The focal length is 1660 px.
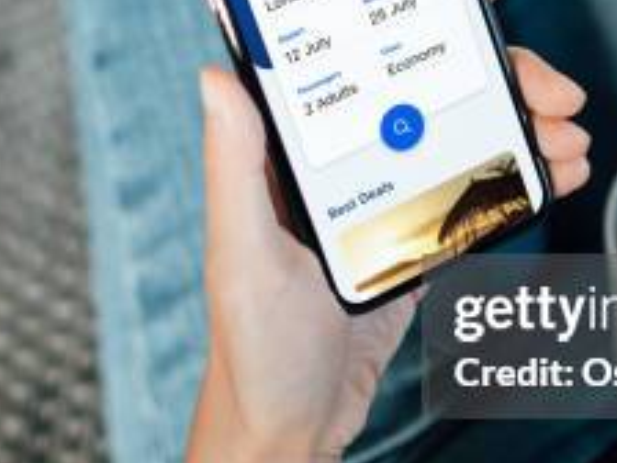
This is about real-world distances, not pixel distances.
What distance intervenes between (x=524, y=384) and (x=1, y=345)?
40cm

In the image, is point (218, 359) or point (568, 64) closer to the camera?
point (218, 359)

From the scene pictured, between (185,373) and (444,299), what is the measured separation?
0.11 metres

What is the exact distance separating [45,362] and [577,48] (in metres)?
0.41

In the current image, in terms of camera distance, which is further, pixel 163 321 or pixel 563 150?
pixel 163 321

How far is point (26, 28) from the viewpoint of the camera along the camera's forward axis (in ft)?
3.26

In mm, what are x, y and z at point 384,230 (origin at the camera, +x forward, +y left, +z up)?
(505, -23, 0)

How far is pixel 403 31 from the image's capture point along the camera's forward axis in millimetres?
485

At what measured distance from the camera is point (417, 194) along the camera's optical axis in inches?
19.8

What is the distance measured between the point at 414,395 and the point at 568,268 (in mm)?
75

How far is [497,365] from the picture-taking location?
0.63 m

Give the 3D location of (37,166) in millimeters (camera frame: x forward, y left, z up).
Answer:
(971, 160, 38)

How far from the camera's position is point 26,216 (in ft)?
3.15

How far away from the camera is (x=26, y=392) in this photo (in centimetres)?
93

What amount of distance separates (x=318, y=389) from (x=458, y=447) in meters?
0.11

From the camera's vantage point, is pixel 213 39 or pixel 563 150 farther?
pixel 213 39

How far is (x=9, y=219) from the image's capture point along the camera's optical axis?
961 mm

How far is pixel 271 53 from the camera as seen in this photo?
0.48 metres

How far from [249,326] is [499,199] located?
9 cm

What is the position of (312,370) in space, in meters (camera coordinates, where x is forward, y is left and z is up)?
(0.54, 0.00, -0.05)

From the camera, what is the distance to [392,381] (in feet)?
2.02
